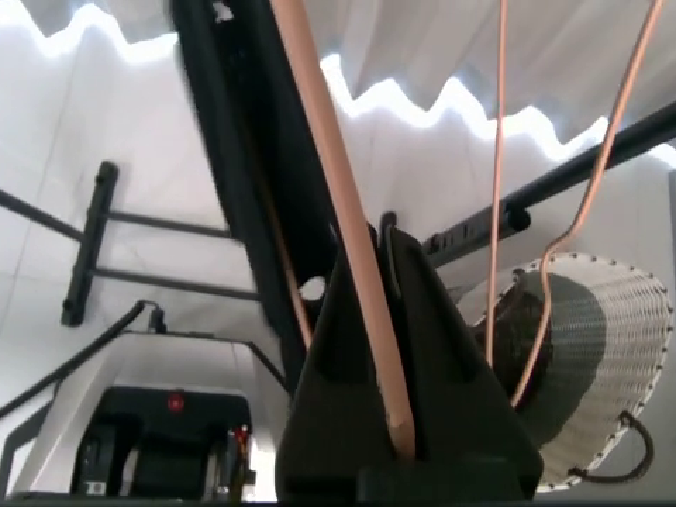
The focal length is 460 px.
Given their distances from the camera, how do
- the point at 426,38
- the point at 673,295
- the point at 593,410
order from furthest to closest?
the point at 673,295 → the point at 426,38 → the point at 593,410

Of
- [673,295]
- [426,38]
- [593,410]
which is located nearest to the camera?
[593,410]

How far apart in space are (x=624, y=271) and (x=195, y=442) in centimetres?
83.8

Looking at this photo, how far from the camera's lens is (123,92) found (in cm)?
115.7

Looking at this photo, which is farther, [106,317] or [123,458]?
[106,317]

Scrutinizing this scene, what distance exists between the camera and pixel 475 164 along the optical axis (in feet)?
4.08

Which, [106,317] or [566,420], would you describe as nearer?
[566,420]

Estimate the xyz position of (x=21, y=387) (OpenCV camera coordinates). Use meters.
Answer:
(-0.715, 0.304, 1.022)

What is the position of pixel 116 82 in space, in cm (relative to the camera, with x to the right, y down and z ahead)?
(-56.6, -43.7, 115.8)

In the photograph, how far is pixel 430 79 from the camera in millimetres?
1128

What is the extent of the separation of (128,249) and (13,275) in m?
0.26

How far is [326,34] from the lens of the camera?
1.07 meters

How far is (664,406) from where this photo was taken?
1202mm

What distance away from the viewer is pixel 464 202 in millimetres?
1223

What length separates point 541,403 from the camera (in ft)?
3.13

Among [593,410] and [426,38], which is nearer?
[593,410]

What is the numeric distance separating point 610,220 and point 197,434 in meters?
1.21

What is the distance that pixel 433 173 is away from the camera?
4.017 ft

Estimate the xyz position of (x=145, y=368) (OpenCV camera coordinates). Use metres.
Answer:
(-0.358, 0.214, 0.849)

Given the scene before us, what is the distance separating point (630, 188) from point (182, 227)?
1249 mm

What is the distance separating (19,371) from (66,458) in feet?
1.16

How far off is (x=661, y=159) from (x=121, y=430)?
5.156 feet

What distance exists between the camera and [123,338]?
2.794 feet
